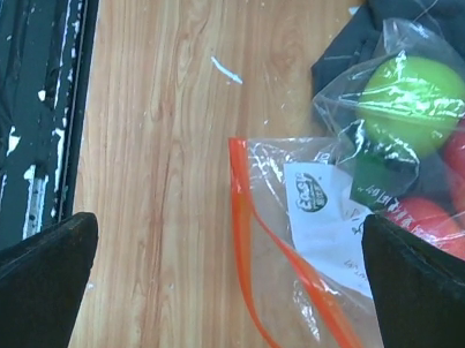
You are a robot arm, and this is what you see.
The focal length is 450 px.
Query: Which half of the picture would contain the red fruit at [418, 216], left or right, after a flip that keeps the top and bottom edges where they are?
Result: left
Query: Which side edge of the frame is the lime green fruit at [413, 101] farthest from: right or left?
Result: left
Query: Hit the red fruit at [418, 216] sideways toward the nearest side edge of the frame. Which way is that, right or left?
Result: right
